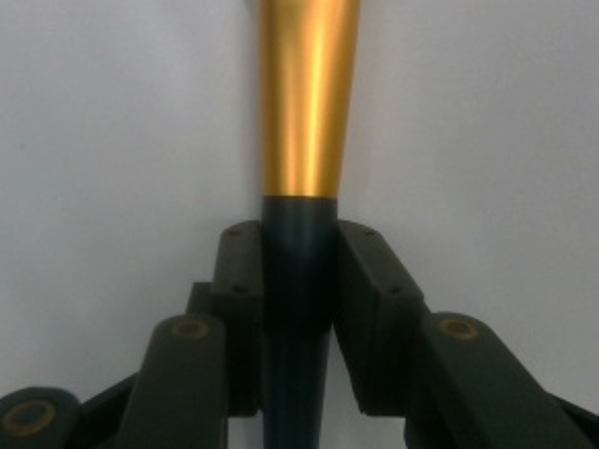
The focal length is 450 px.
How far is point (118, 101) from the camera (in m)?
0.114
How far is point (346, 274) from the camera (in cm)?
8.5
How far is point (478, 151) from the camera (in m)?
0.114
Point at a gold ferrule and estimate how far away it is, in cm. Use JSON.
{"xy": [307, 15], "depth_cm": 7.8}
